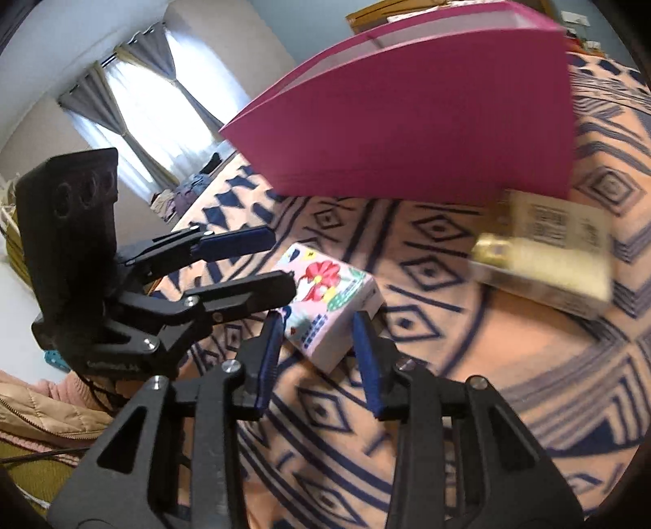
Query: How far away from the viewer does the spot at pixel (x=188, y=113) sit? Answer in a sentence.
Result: The depth is 2.008 metres.
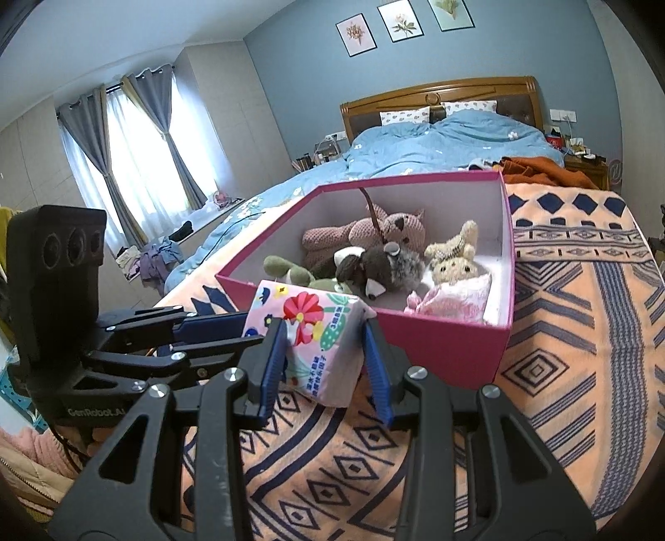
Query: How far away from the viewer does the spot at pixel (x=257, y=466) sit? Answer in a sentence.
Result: The depth is 0.173 metres.
